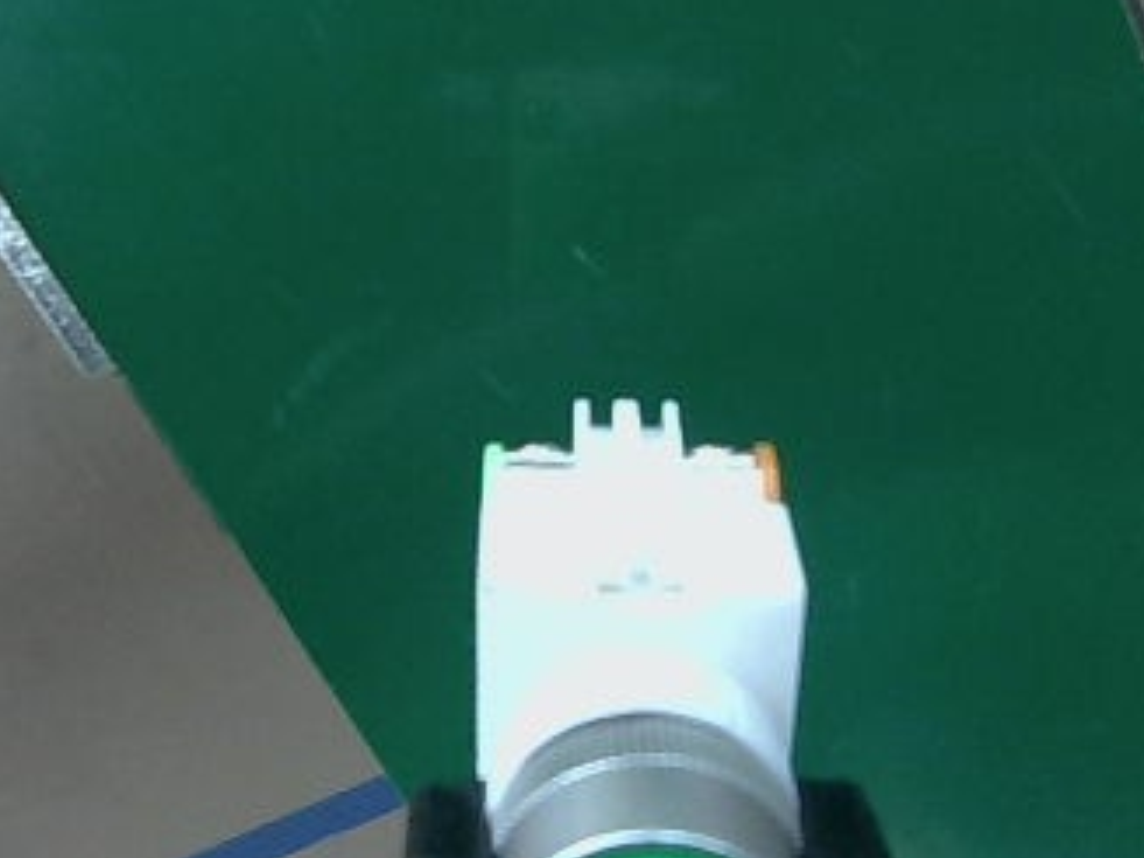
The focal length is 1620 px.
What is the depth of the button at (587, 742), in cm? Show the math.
Real span ≈ 2.9 cm
Opposite edges: (476, 745), (791, 739)
Apparent span = √((791 − 476)² + (745 − 739)²) = 315 px
Depth = focal length × real span ÷ apparent span = 1620 × 2.9 ÷ 315 = 14.9 cm
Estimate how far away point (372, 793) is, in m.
0.354
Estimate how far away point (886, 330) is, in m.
0.232
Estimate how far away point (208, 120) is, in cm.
22.2
